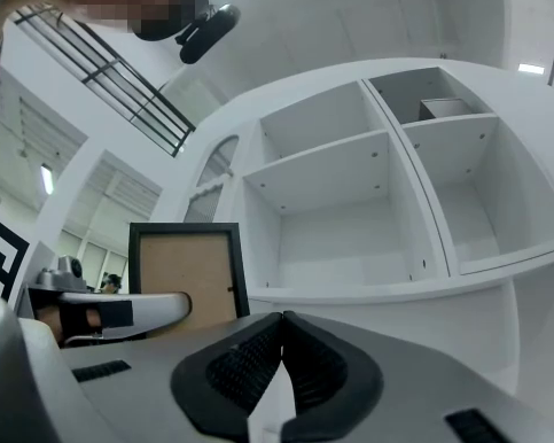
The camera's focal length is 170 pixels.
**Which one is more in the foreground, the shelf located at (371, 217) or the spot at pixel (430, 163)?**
The spot at pixel (430, 163).

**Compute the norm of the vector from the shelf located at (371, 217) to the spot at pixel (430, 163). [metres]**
0.227 m.

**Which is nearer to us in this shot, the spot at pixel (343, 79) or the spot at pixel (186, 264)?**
The spot at pixel (186, 264).

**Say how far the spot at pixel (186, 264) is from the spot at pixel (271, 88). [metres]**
2.081 m.

